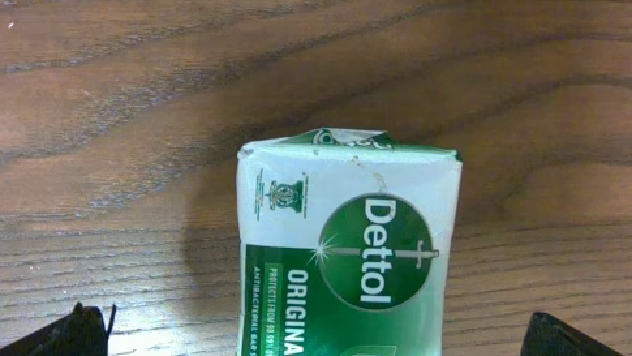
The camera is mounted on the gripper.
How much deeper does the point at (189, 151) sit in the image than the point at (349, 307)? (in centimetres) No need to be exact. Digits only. 3
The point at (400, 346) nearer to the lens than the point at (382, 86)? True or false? True.
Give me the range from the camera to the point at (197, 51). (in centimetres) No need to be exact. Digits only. 13
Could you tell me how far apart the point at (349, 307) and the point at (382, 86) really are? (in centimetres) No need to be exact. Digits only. 7
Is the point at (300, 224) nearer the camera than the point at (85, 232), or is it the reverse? point at (300, 224)
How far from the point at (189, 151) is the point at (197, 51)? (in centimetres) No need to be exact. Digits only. 3
